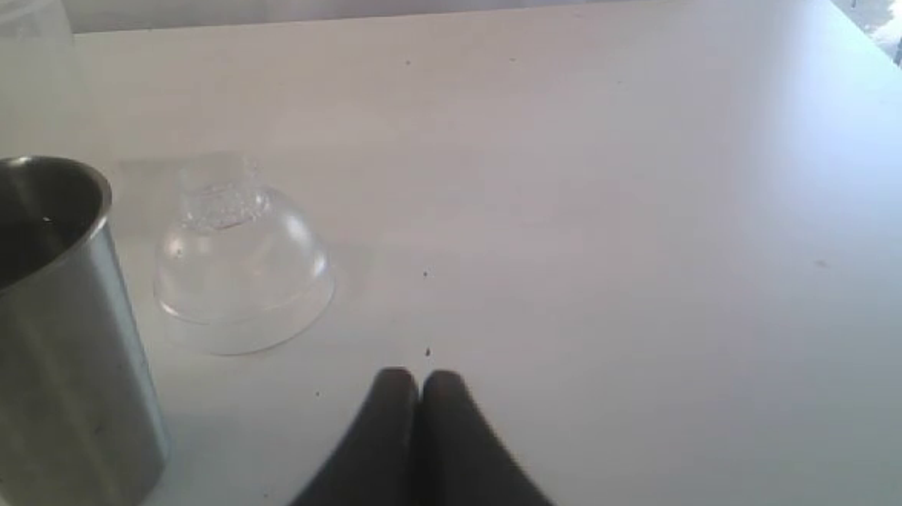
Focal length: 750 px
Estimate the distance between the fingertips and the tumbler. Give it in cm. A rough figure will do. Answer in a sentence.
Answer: The distance separating the tumbler from the fingertips is 16 cm.
